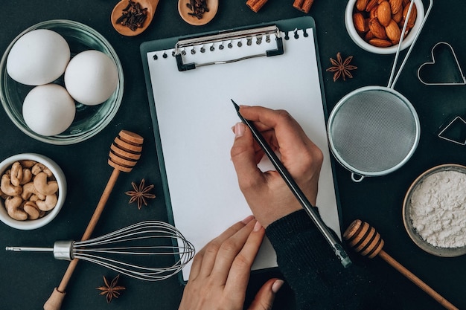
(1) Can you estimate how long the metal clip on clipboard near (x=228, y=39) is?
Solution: It comes to about 3.8 in.
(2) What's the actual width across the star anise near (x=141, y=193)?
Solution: Somewhere near 1.1 in.
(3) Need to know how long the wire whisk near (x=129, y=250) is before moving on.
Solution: close to 6.9 in
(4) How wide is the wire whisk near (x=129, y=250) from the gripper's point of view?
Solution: 1.9 in
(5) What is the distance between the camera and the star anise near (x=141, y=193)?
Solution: It's about 26.6 in away.
